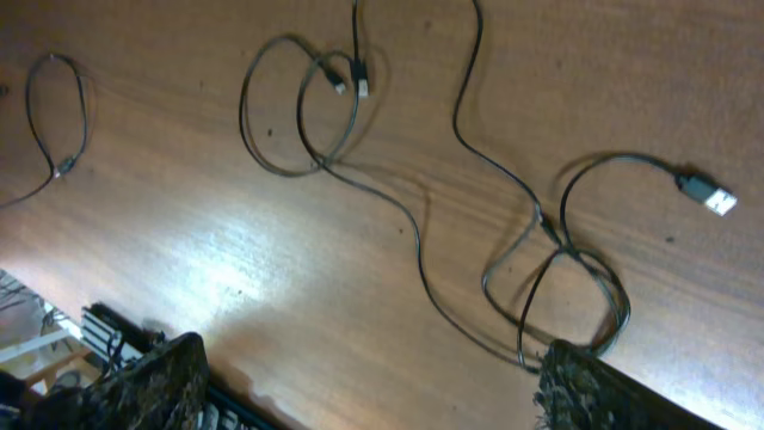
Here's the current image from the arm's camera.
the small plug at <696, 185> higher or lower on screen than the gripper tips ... higher
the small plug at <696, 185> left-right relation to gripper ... right
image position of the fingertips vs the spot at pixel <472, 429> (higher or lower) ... higher
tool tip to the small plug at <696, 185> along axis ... 0.172 metres
